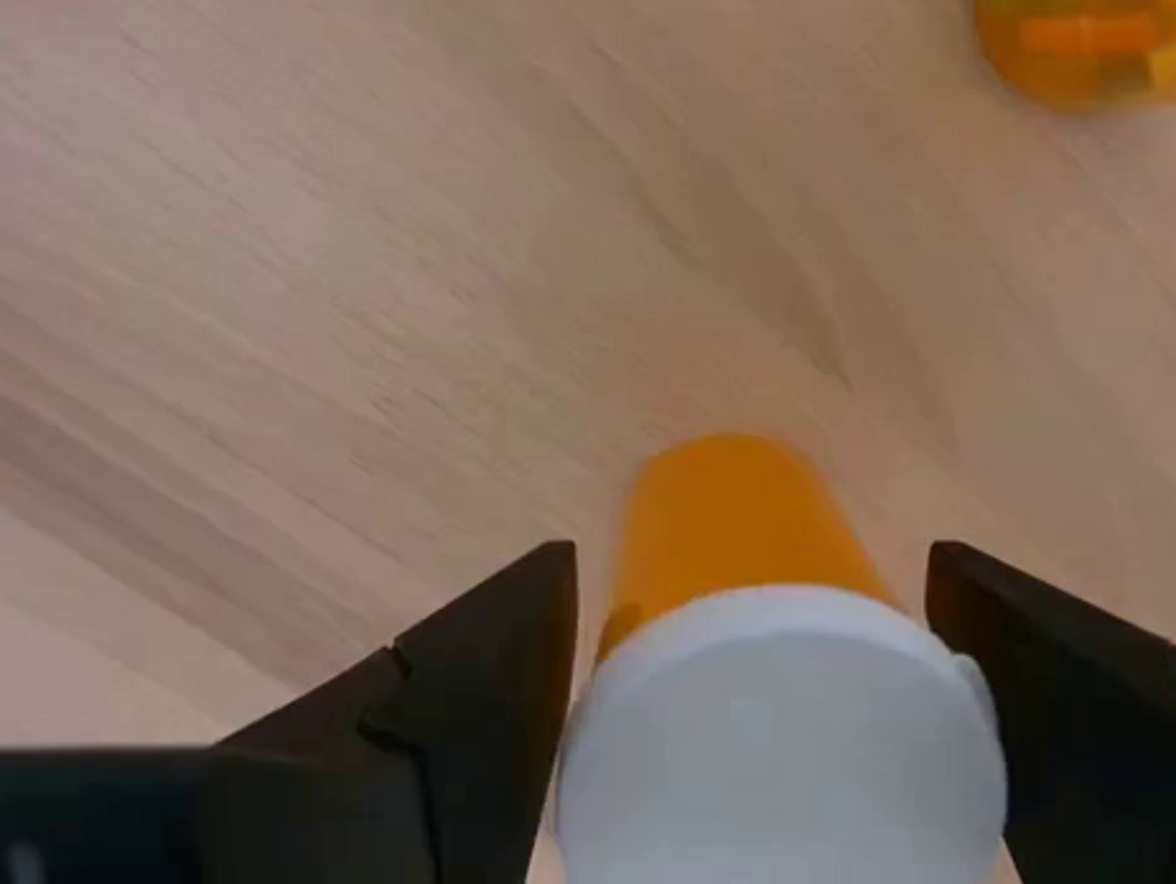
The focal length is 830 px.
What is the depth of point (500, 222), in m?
0.131
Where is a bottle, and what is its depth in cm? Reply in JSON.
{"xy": [1106, 34], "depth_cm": 10.7}
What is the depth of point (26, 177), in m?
0.127
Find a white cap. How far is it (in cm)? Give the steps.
Location: (782, 757)
Opposite edges: (568, 734), (994, 734)
Apparent size = 994 - 568 = 426 px
Physical size ~ 3.9 cm
Depth = focal length * physical size / apparent size = 830 * 3.9 / 426 = 7.6 cm
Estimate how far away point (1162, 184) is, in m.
0.132
